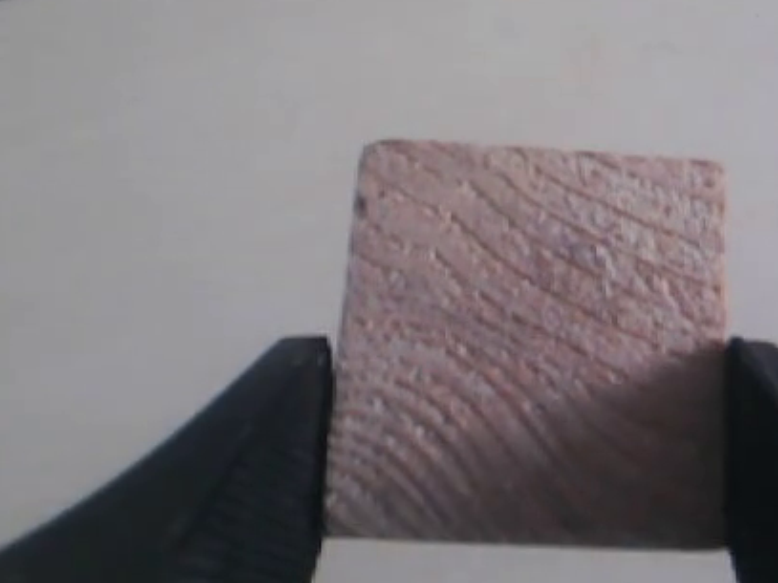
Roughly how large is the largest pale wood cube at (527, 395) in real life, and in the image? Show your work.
Physical span ≈ 4.4 cm
Endpoints: (523, 542), (535, 150)
Span in the image = √((535 - 523)² + (542 - 150)²) = 392 px
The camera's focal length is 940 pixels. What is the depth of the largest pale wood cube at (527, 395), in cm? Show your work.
Depth = focal length × physical span / span in the image = 940 × 4.4 / 392 = 10.6 cm
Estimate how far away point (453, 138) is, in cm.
31.7
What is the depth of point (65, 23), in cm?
30.4
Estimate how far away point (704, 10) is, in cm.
34.8
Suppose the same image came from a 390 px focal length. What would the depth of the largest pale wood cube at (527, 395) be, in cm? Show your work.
Depth = focal length × physical span / span in the image = 390 × 4.4 / 392 = 4.4 cm
